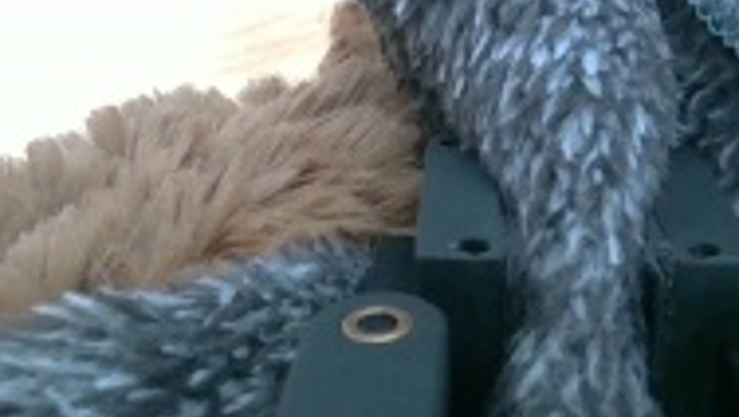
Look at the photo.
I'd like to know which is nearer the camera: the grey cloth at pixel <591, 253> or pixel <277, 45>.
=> The grey cloth at pixel <591, 253>
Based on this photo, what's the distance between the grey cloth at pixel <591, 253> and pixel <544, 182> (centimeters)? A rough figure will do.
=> 1 cm
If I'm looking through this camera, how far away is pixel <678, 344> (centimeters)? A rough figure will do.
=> 8 cm
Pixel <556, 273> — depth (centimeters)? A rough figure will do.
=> 8 cm
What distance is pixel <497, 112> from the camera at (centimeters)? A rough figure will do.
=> 9 cm
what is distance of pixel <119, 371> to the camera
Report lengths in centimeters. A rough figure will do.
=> 9 cm
